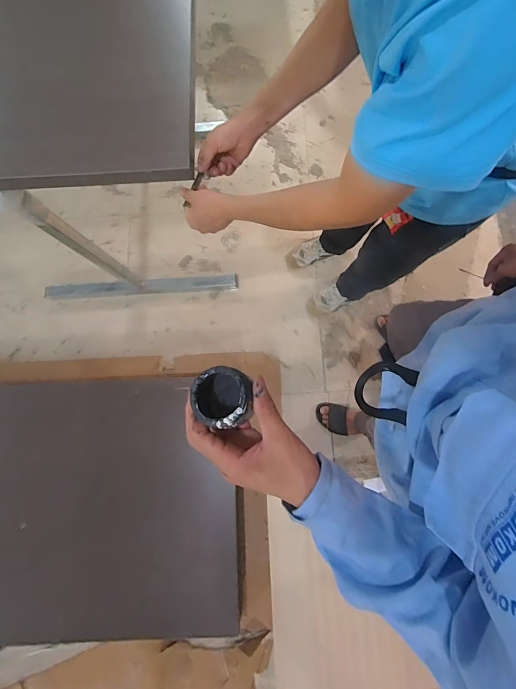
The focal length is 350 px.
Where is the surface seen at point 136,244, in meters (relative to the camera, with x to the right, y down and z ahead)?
(-0.537, -0.464, 1.538)

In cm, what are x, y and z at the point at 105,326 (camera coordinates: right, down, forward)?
(-63.6, -9.4, 149.5)

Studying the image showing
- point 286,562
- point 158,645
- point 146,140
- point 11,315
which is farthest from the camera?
point 11,315

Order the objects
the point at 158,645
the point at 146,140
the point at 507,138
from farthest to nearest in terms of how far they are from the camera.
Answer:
the point at 158,645 → the point at 146,140 → the point at 507,138

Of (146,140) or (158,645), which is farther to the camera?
(158,645)

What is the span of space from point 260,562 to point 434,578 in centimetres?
122.5

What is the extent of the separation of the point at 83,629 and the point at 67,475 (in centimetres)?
46.6

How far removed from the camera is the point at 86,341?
1493 mm

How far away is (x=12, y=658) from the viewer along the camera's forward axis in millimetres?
1385

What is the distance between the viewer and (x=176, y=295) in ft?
4.832

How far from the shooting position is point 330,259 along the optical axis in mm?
1412

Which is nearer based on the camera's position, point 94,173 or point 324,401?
point 94,173

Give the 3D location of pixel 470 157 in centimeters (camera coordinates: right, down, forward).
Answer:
(18.1, -16.0, 26.8)

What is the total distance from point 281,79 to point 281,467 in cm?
62.4

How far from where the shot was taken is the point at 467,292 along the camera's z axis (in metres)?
1.356

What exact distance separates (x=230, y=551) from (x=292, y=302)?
0.977 metres

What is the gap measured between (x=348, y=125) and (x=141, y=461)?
1.727 meters

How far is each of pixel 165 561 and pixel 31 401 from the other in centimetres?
79.6

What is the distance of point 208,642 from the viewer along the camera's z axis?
1.282 m

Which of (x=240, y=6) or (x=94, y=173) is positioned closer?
(x=94, y=173)

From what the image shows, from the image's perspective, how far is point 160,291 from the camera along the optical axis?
4.789 feet

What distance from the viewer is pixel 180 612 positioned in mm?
1251

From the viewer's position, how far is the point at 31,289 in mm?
1533
